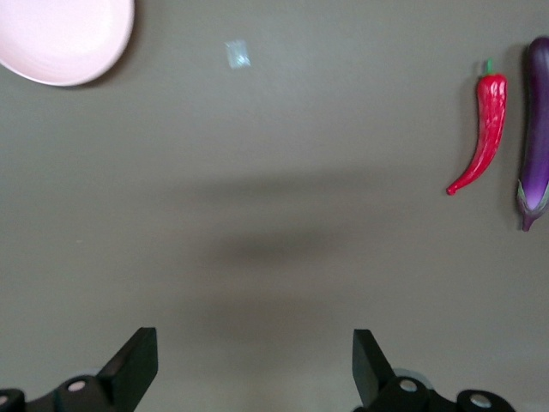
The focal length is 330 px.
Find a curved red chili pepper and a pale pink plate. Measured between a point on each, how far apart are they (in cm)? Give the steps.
Curved red chili pepper: pixel (491, 89), depth ~ 40.9 cm
Pale pink plate: pixel (56, 42), depth ~ 41.0 cm
Gap in the image plane ~ 54.4 cm
Depth gap = 41.0 - 40.9 = 0.1 cm
Distance = sqrt(gap in the image plane**2 + depth gap**2) = sqrt(54.4**2 + 0.1**2) = 54.4 cm
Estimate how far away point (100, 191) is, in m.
0.468
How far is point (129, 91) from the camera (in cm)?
43.1
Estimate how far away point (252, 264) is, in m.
0.498
